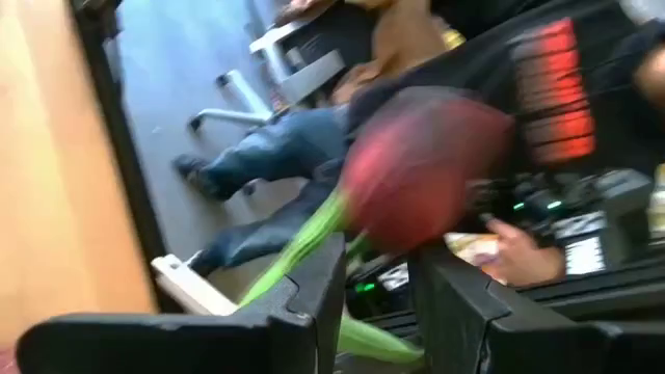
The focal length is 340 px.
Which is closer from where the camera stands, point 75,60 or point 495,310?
point 495,310

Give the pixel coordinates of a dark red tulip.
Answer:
[426, 171]

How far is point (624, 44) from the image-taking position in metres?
0.479

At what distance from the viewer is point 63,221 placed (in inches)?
12.44

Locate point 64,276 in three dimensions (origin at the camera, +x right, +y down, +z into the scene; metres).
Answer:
(-0.245, 0.079, 0.301)

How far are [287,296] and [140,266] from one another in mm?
363

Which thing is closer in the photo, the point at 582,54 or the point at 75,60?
the point at 75,60

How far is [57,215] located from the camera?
0.314 meters

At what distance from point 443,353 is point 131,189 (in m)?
0.402

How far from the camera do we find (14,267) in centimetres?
27.5

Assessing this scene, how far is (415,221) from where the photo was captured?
0.095m

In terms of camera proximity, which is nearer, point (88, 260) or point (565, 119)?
point (88, 260)

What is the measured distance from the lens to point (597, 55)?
48.8 cm

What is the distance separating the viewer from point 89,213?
1.110 ft

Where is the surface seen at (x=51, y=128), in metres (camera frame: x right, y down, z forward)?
(-0.287, -0.062, 0.335)

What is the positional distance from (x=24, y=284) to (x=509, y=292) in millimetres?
365

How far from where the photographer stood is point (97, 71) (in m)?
0.393

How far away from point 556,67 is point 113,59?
1.997ft
